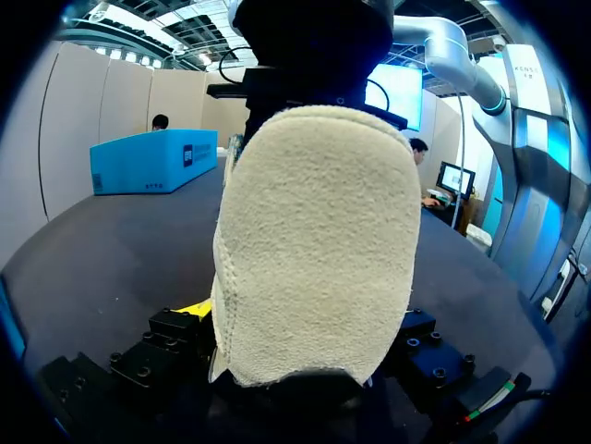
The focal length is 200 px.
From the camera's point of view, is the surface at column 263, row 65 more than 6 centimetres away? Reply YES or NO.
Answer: YES
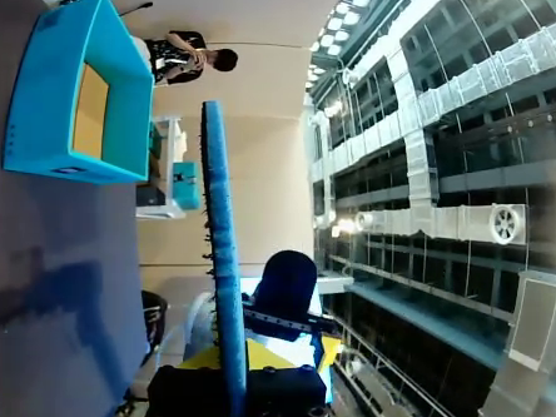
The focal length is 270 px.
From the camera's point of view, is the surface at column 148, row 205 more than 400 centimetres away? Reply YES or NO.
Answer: NO
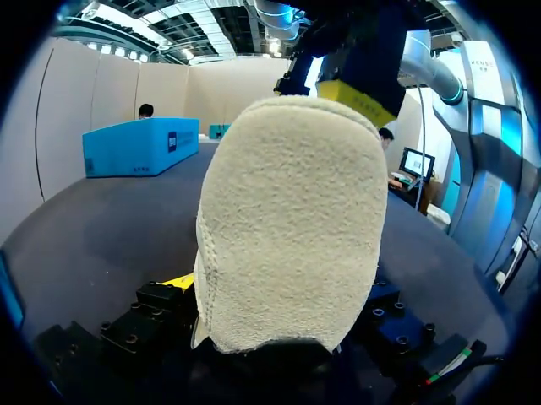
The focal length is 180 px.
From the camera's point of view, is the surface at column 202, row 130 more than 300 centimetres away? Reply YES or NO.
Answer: NO
